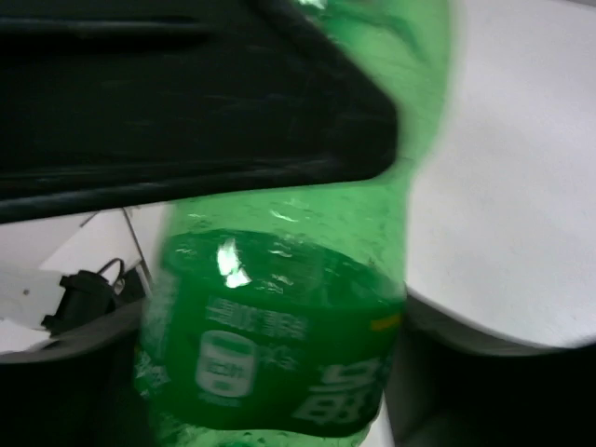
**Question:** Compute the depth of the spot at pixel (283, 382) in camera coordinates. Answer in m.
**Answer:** About 0.073 m

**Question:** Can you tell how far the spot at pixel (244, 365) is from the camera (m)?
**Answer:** About 0.072 m

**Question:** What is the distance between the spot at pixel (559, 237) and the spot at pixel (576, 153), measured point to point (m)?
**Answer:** About 0.102 m

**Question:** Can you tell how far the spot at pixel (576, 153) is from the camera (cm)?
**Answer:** About 38.7 cm

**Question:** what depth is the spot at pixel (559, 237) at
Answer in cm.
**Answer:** About 35.9 cm

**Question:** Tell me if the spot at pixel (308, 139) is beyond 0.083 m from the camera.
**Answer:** No

